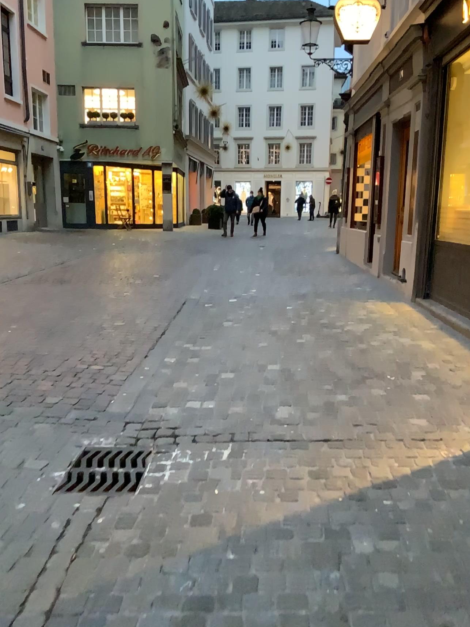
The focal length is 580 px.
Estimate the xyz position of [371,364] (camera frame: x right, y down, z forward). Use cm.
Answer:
(104, 39, 440)

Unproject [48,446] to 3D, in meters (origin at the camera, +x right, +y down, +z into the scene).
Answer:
(-0.97, 0.69, 3.03)

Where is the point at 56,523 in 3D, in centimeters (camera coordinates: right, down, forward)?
(-71, 83, 231)

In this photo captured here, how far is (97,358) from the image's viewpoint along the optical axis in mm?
4563

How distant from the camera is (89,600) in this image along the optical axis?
1.86 m

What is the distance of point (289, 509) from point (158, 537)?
21.5 inches

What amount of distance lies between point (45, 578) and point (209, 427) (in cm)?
143

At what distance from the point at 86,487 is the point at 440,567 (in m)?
1.50

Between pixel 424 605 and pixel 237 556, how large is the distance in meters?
0.64

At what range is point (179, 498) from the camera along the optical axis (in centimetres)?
249

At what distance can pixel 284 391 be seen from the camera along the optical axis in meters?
3.86

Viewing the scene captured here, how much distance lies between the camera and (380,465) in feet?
9.03

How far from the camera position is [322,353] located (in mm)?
4709

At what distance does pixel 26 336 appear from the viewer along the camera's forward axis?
4.97m

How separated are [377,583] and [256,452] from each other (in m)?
1.11

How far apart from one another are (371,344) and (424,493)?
253 centimetres

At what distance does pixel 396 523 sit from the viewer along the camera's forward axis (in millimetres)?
2254

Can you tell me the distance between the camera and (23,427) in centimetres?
324
